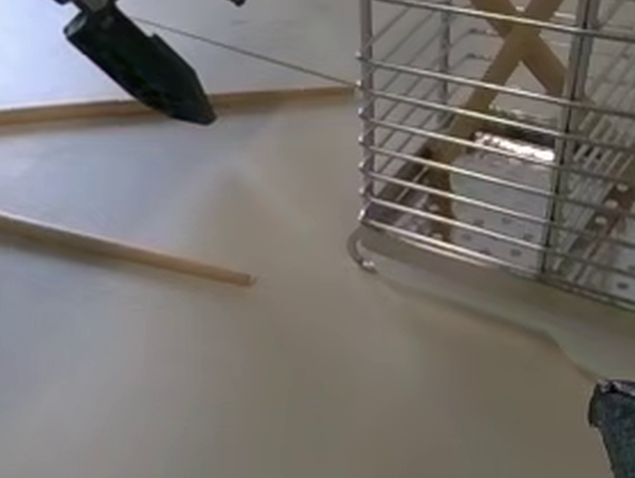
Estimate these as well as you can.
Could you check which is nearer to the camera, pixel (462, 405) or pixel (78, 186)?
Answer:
pixel (462, 405)
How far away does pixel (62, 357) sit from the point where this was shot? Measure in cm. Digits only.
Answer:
30.5
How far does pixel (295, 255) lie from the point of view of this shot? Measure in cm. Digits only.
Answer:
34.3
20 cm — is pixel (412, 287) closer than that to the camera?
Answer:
no
